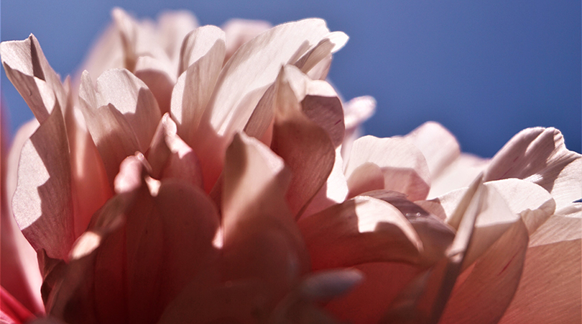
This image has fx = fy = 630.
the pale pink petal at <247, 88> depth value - 4.0 inches
